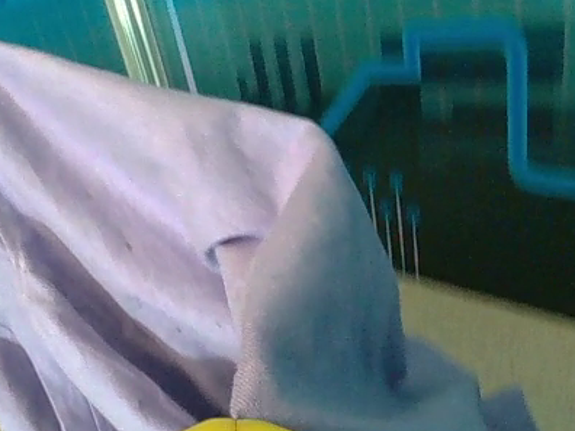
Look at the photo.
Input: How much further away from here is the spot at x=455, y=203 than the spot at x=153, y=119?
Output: The spot at x=455, y=203 sits 395 mm further back.
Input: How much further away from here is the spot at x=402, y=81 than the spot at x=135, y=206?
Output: The spot at x=402, y=81 sits 367 mm further back.
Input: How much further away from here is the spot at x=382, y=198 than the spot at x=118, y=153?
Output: The spot at x=382, y=198 sits 452 mm further back.
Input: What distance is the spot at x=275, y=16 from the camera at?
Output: 678 mm from the camera.
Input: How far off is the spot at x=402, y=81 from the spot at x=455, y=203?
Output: The distance is about 139 mm.
